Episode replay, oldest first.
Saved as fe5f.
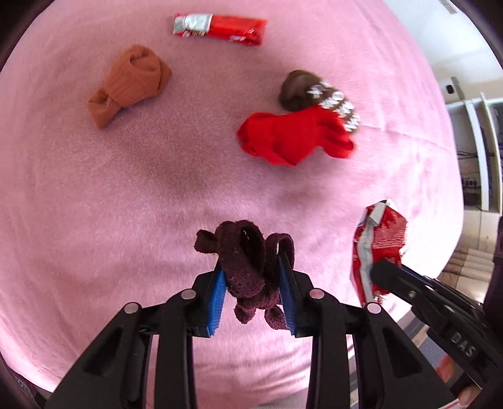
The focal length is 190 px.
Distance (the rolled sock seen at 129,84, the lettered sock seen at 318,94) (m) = 0.163
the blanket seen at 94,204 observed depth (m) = 0.130
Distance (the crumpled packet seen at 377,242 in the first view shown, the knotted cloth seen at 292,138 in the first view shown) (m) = 0.099
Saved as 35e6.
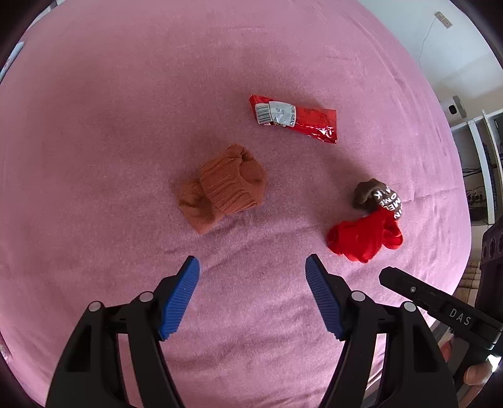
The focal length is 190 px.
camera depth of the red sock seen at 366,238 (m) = 0.169
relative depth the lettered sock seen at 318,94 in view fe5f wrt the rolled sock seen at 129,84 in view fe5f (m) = 0.040
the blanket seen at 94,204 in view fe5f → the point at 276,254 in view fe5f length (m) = 0.158
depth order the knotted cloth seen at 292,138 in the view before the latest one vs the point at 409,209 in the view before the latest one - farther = point at 409,209 in the view before the latest one
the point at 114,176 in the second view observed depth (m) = 0.157
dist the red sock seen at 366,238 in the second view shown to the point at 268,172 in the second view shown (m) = 0.120
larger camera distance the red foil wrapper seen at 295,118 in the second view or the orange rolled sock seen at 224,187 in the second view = red foil wrapper
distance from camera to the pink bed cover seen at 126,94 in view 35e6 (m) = 0.161
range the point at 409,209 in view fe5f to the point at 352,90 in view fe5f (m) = 0.192
